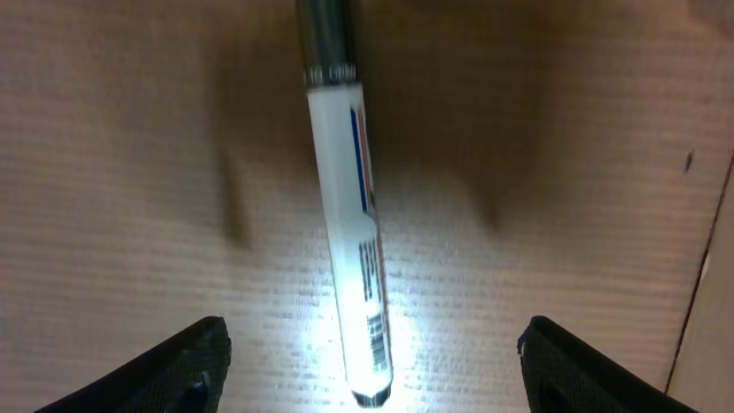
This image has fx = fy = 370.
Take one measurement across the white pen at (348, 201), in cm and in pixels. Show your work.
Real span ~ 1.4 cm
Opposite edges: (323, 205), (373, 199)
Span in pixels = sqrt((373 - 323)**2 + (205 - 199)**2) = 50 px
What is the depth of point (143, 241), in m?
0.117
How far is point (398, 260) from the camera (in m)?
0.122
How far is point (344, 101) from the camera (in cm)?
9.5
